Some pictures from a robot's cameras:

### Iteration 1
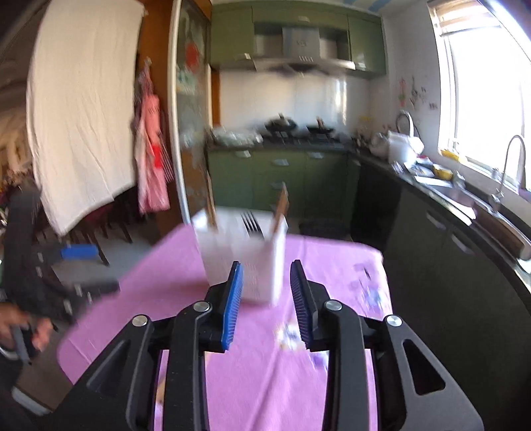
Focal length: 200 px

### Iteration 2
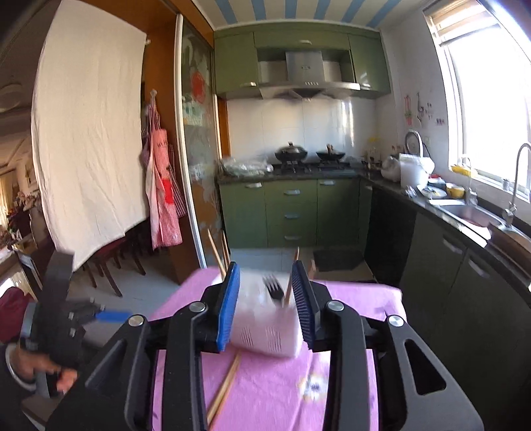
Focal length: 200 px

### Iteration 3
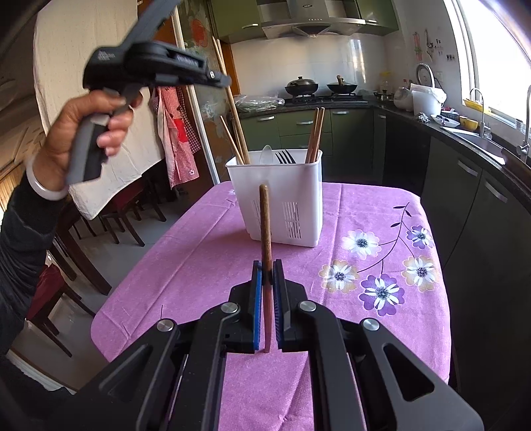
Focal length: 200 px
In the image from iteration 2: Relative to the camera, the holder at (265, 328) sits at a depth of 0.29m.
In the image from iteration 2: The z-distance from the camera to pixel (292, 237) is 1.94m.
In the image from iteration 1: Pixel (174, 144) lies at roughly 1.15m from the camera.
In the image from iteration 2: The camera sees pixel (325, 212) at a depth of 1.81m.
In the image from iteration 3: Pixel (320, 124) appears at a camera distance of 0.21m.
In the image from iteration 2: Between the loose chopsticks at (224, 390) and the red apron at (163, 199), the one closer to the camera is the loose chopsticks.
